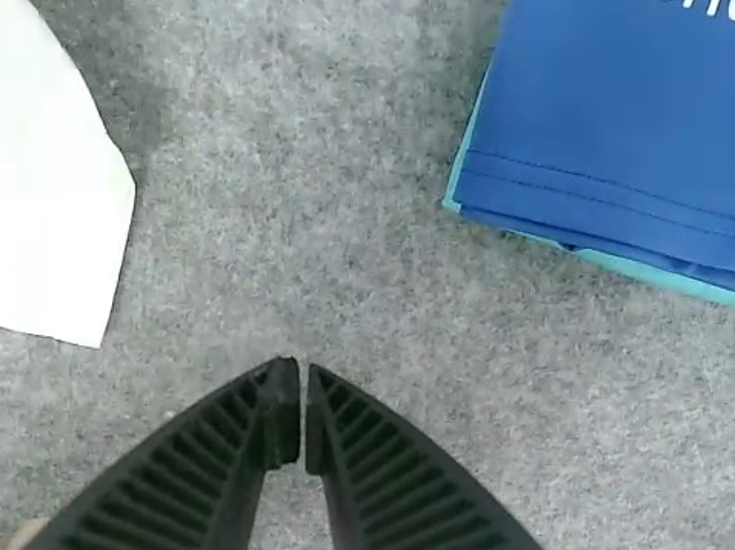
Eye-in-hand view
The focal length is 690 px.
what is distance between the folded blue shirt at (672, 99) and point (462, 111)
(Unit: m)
roughly 0.067 meters
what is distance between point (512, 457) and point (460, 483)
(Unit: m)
roughly 0.188 meters
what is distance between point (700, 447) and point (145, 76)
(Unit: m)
roughly 0.256 meters
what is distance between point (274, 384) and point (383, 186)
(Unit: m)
roughly 0.135 meters
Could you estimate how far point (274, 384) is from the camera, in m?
0.125 meters, roughly.
